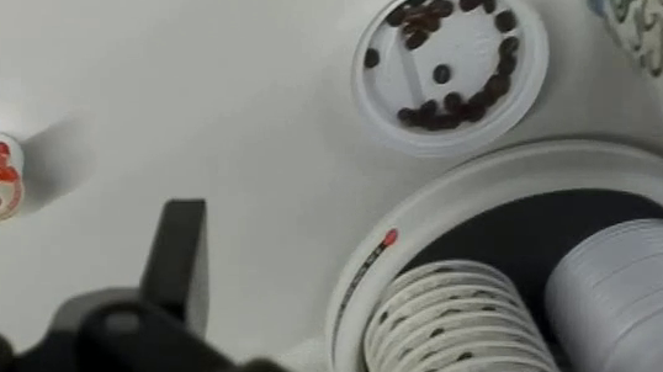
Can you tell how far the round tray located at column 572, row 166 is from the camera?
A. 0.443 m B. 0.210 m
A. 0.443 m
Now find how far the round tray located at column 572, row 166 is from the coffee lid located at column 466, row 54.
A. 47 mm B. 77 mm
B. 77 mm
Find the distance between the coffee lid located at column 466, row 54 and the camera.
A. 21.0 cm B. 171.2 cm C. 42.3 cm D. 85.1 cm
C. 42.3 cm
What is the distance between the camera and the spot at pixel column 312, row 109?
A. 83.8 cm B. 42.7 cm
B. 42.7 cm
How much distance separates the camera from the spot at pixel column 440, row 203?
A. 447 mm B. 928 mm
A. 447 mm
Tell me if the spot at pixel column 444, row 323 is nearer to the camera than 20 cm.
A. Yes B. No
B. No
